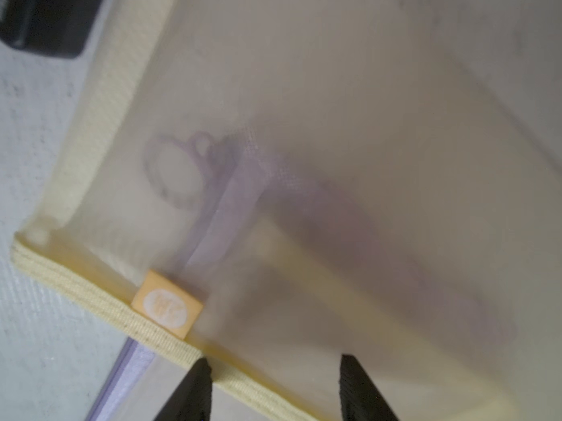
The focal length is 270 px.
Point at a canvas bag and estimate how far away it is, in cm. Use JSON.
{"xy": [302, 77], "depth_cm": 7.8}
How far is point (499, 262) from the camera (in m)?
0.094
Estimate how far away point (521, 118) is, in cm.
7.8
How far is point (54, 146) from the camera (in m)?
0.090
